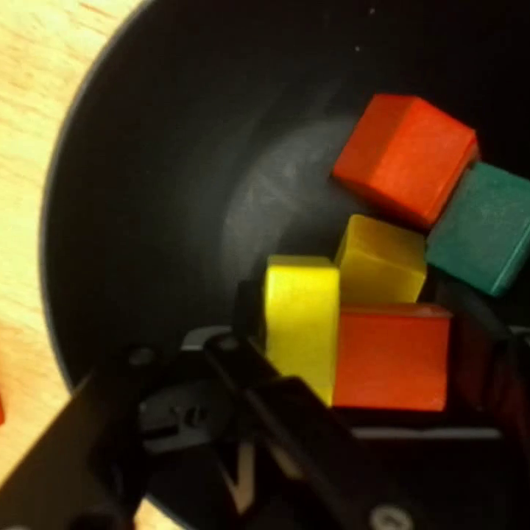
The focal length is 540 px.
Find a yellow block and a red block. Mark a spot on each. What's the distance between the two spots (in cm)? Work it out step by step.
Yellow block: at (302, 324), depth ≈ 14.0 cm
Red block: at (392, 358), depth ≈ 14.8 cm
Difference in the image plane ≈ 2.7 cm
Depth difference = 14.8 - 14.0 = 0.8 cm
Distance = √(difference in the image plane² + depth difference²) = √(2.7² + 0.8²) = 2.8 cm
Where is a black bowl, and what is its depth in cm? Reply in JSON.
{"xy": [140, 184], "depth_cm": 16.4}
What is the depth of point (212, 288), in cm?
18.9
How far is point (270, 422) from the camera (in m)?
0.090
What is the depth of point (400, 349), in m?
0.148
